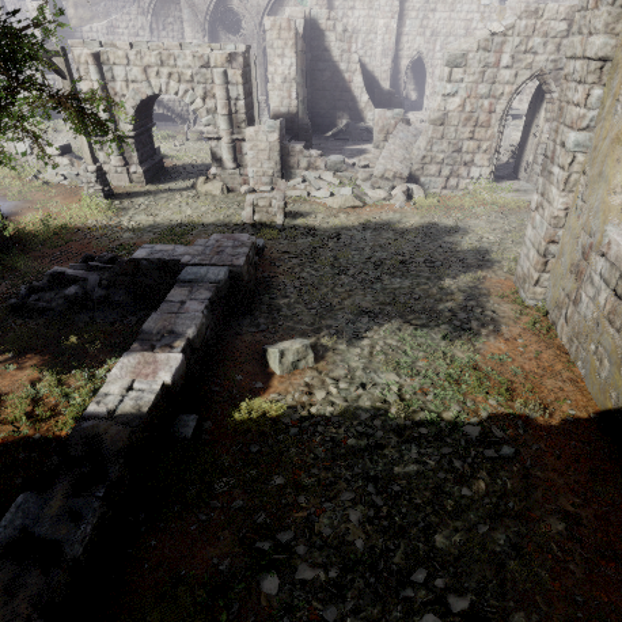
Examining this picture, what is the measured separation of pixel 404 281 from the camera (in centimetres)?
1064

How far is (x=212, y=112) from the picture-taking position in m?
17.3

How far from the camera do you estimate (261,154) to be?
17656 millimetres

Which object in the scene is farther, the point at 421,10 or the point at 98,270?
the point at 421,10

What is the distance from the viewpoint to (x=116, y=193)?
58.1 ft

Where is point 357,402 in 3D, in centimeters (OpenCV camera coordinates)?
(77, 148, 689)

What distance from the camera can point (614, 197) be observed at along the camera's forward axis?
6.83m

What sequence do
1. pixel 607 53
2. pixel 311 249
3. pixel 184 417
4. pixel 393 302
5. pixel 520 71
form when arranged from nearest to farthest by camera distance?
1. pixel 184 417
2. pixel 607 53
3. pixel 393 302
4. pixel 311 249
5. pixel 520 71

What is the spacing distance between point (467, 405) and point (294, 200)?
12233 millimetres

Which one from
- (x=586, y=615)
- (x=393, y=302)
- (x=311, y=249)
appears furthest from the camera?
(x=311, y=249)

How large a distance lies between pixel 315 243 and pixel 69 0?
40988 mm

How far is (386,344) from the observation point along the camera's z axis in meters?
8.30

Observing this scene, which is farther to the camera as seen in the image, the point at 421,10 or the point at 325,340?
the point at 421,10

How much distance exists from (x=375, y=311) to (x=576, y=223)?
13.8 feet

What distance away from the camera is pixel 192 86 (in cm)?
1692

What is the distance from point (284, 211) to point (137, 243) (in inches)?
182

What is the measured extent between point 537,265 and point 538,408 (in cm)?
381

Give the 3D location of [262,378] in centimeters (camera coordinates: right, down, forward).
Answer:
(-81, 117, 753)

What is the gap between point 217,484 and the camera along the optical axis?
18.1 feet

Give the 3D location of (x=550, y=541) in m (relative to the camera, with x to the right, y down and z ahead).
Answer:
(2.73, 2.62, 4.66)

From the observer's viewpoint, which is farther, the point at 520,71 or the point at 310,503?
the point at 520,71

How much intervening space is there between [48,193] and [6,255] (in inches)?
266

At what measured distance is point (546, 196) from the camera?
8.83m
